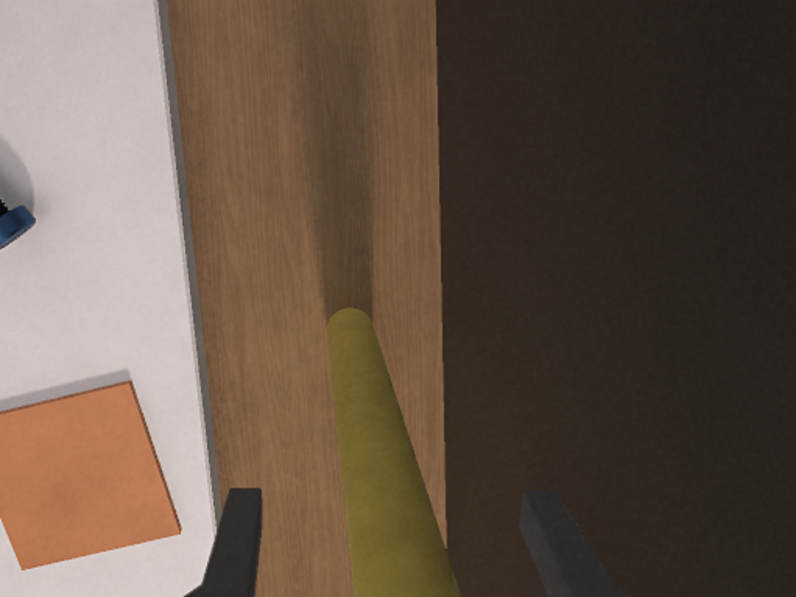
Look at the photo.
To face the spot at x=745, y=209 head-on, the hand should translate 21.6 cm right and 2.0 cm up.
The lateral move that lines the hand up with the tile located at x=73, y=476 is 17.2 cm left.
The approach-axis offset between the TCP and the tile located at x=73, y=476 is 21.0 cm.
